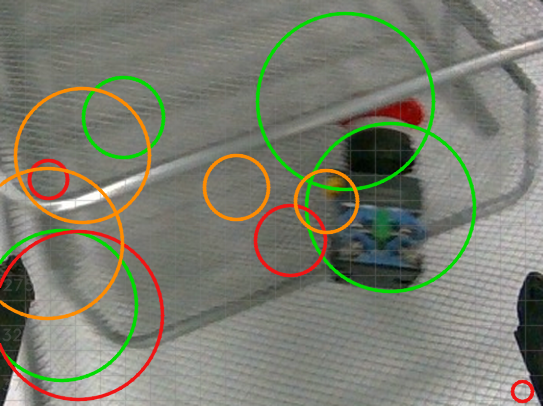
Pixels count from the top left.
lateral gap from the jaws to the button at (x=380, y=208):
69 mm right
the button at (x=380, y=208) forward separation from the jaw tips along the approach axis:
143 mm
